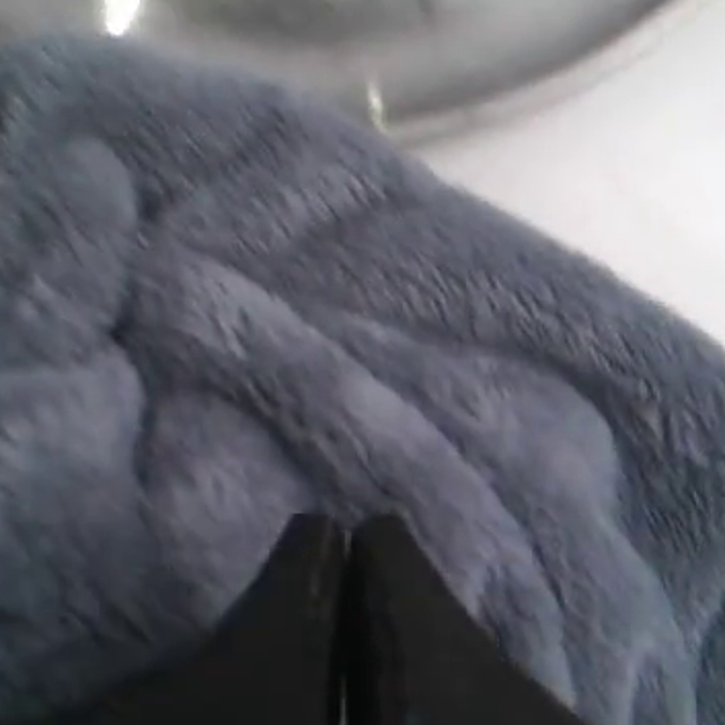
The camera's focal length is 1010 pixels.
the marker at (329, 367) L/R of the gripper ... no marker in this image
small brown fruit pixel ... no small brown fruit in view
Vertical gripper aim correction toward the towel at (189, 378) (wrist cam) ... up
